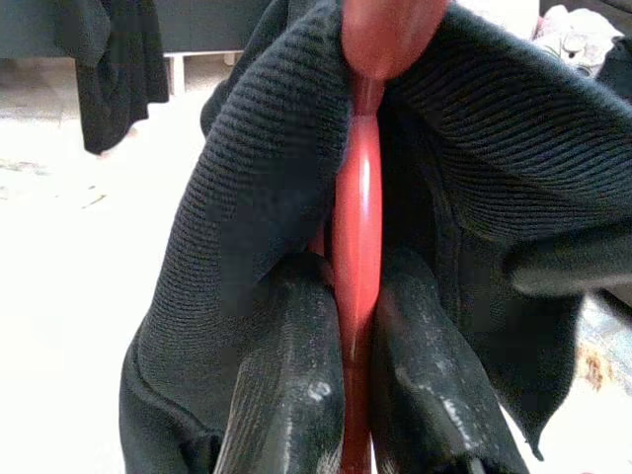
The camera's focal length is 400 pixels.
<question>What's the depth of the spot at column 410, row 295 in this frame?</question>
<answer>~2.8 inches</answer>
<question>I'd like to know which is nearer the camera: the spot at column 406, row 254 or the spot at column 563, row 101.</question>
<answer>the spot at column 563, row 101</answer>
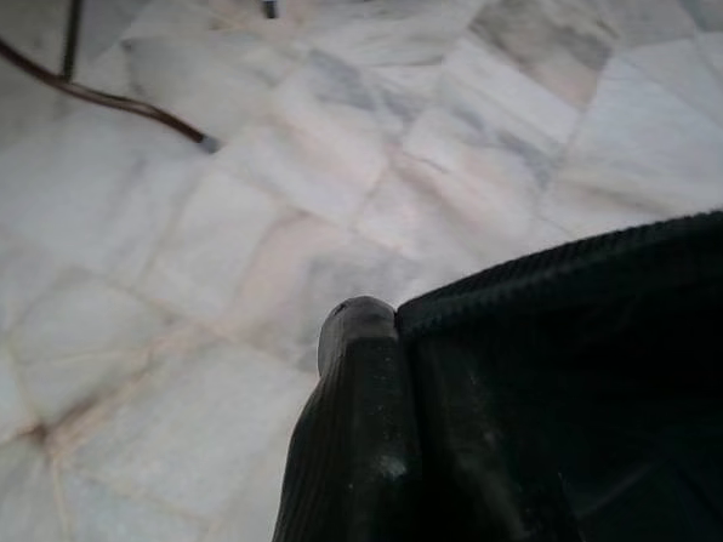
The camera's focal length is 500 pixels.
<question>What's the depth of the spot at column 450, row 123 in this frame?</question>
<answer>~35.0 inches</answer>
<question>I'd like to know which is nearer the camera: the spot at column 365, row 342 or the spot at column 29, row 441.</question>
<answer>the spot at column 365, row 342</answer>
